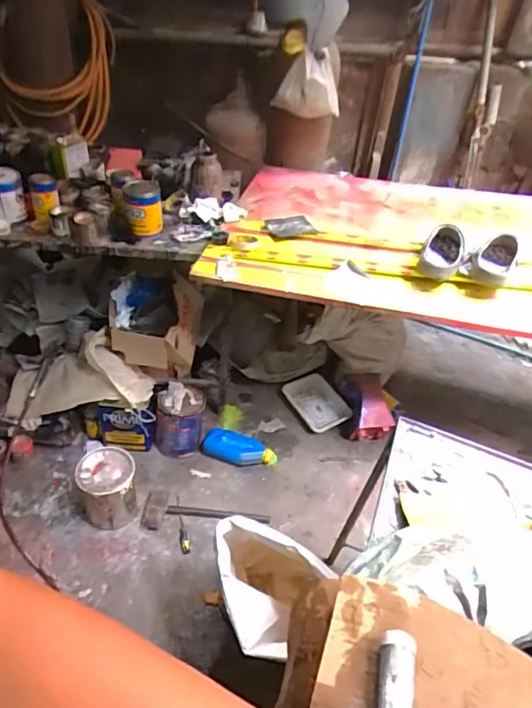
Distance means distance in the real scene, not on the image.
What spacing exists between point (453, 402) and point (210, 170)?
1.40 metres

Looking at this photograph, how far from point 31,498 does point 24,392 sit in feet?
1.22

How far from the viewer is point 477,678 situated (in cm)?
48.0

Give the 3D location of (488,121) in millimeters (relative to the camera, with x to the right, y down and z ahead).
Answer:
(831, -870, 1831)

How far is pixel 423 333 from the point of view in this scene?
2316mm

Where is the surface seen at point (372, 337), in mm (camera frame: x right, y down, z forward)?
(427, -68, 1970)

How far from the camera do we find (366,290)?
51.17 inches

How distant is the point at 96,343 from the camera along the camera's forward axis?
5.556ft

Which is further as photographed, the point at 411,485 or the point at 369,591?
the point at 411,485

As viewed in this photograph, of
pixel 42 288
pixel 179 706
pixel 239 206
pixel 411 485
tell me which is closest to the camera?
pixel 179 706

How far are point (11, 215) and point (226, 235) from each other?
2.081ft

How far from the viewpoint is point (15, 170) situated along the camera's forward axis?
1371 mm

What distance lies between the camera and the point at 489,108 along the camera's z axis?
181.9 cm

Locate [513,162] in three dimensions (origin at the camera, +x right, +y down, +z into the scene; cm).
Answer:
(103.7, -80.4, 205.3)

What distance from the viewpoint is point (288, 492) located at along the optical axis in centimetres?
171.7

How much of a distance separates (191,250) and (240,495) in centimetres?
83.9

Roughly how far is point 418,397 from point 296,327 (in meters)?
0.74

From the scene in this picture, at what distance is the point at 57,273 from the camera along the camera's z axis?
6.644 feet

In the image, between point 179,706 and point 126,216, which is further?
point 126,216

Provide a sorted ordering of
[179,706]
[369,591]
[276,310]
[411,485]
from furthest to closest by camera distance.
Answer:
[276,310]
[411,485]
[369,591]
[179,706]

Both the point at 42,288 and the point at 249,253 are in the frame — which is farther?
the point at 42,288

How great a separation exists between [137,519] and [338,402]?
865mm

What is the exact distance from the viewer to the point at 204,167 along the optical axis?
152.0cm
